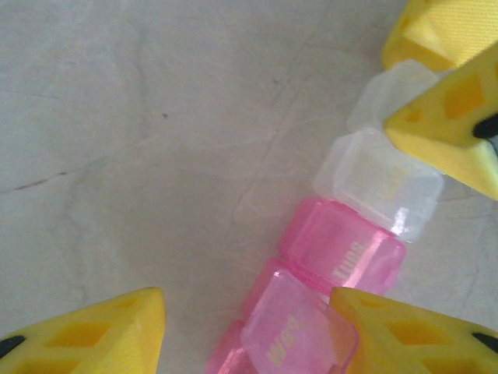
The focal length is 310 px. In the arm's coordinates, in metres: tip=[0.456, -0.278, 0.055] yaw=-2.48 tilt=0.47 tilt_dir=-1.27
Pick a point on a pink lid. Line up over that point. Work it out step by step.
Pink lid: pixel (295, 335)
Going straight down, the gripper lands at: (232, 274)
Error right in the picture ≈ 0.018 m
Error up in the picture ≈ -0.015 m
Picture right, in the arm's axes = (cos(yaw), sin(yaw)) = (cos(-2.48), sin(-2.48)) = (-0.789, -0.614)
Picture up, in the arm's axes = (-sin(yaw), cos(yaw)) = (0.614, -0.789)
Move = error right * picture right + error up * picture up = 0.018 * (-0.789, -0.614) + (-0.015) * (0.614, -0.789) = (-0.023, 0.001) m
Goal = tip + move = (0.456, -0.278) + (-0.023, 0.001) = (0.433, -0.277) m
Length of the move = sqrt((-0.023)^2 + 0.001^2) = 0.023 m
Lined up before moving (within 0.02 m)? 0.023 >= 0.02, so no
